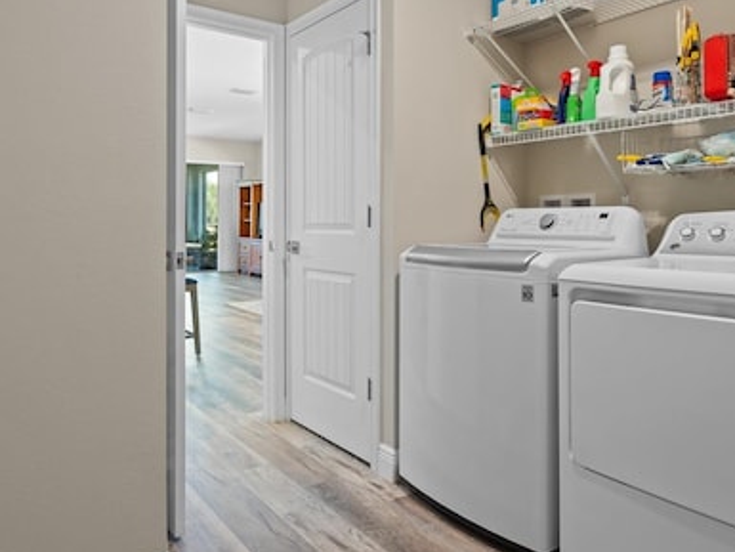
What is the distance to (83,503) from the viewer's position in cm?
149

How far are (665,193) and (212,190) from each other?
381 inches

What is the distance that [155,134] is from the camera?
154 centimetres

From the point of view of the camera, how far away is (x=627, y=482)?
154 centimetres

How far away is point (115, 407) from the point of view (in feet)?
5.01

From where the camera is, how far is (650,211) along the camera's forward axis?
89.8 inches

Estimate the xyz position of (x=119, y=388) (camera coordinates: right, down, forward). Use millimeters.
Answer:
(-646, 289, 1531)

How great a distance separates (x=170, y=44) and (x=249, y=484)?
65.3 inches

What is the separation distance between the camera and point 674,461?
1.43 meters

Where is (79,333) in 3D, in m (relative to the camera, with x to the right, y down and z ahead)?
(-0.72, 0.14, 1.46)

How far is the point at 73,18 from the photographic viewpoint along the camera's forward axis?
4.56 feet

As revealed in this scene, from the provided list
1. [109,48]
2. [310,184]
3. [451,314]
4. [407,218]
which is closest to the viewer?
[109,48]

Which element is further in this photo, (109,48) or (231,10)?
(231,10)

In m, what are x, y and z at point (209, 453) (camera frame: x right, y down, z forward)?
(-0.71, 0.78, 2.66)

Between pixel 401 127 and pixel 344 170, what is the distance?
407 millimetres

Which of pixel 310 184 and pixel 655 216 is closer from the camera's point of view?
pixel 655 216

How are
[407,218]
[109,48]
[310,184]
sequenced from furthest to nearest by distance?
1. [310,184]
2. [407,218]
3. [109,48]

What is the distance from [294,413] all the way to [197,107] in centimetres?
569

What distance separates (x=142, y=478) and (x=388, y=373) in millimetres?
1108

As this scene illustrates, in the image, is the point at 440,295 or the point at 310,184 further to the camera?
the point at 310,184

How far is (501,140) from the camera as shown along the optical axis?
2.49 meters

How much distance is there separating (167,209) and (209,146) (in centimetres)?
923

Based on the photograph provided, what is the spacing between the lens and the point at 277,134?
2982 mm
